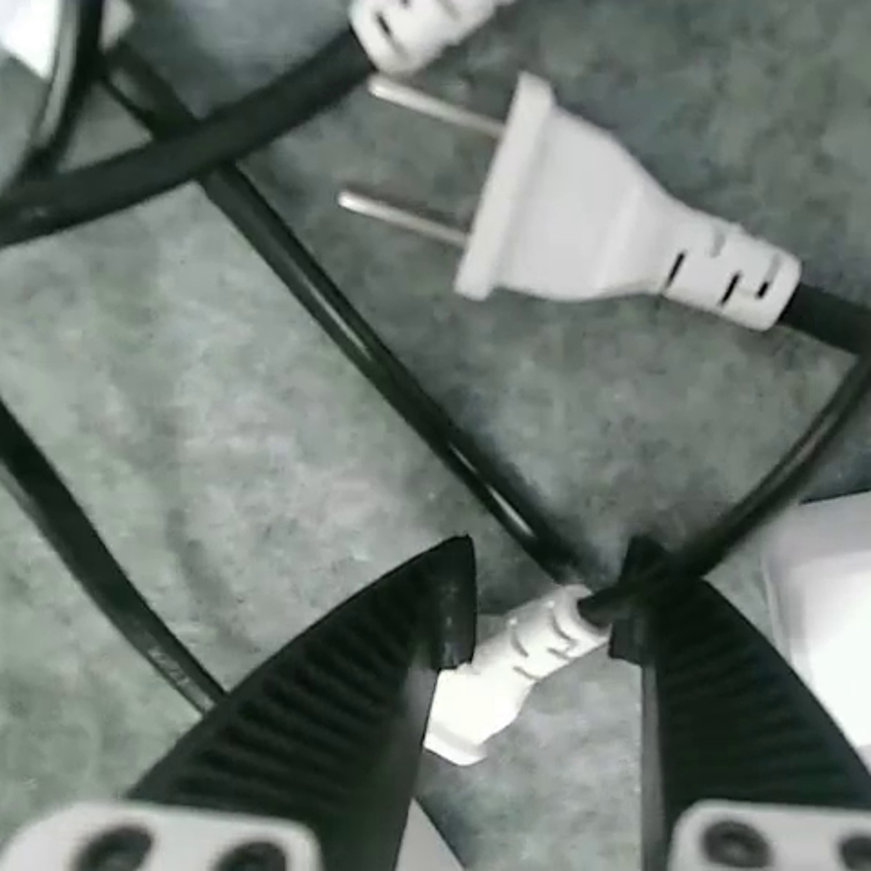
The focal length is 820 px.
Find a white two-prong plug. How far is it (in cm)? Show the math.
Position in the image: (574, 225)
Edges: (512, 289), (616, 141)
Size in pixels = √((616 − 512)² + (289 − 141)²) = 181 px
Real size ≈ 2.0 cm
Distance = focal length × real size / size in pixels = 820 × 2.0 / 181 = 9.1 cm
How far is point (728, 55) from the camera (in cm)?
9.4
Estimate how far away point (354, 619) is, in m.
0.103
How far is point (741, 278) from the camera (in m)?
0.097
